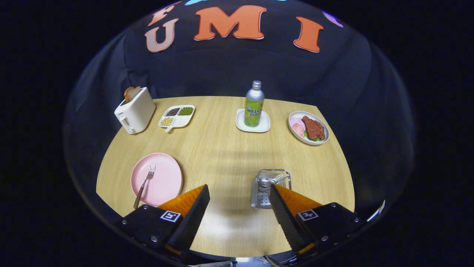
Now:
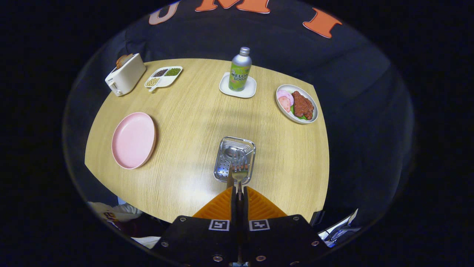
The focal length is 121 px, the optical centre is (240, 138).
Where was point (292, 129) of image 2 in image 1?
[311, 152]
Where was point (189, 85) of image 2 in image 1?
[206, 124]
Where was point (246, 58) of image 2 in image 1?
[259, 92]
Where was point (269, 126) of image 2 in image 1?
[291, 154]
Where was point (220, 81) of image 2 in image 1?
[235, 118]
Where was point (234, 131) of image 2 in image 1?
[260, 165]
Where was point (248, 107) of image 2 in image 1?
[267, 141]
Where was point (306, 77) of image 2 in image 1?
[307, 99]
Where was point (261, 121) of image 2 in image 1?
[282, 151]
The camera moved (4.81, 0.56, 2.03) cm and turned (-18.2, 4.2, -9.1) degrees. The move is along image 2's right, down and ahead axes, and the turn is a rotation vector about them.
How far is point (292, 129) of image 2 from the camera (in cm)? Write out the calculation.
In image 1: (311, 152)
Lens distortion: too large to triangulate
Depth by eye ≈ 39.3 cm
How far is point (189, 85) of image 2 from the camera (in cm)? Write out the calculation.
In image 1: (206, 124)
Lens distortion: too large to triangulate
Depth by eye ≈ 40.2 cm
